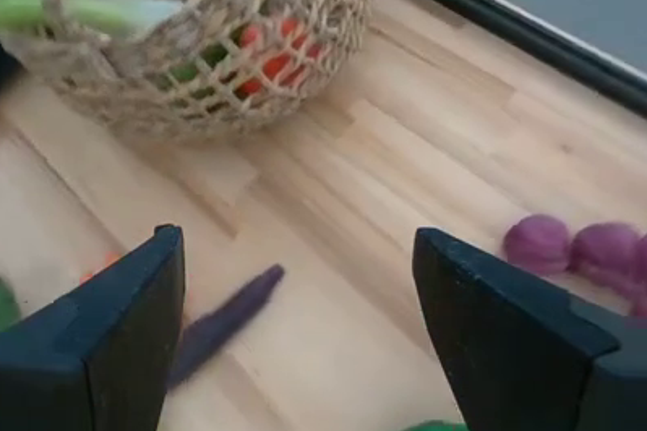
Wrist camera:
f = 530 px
- If you were aiming the camera, would you swing it left or right to put the dark purple wrinkled long vegetable near x=213, y=331 dead centre?
- left
- Which side of the frame, left or right, holds the dark purple wrinkled long vegetable near x=213, y=331?
- left
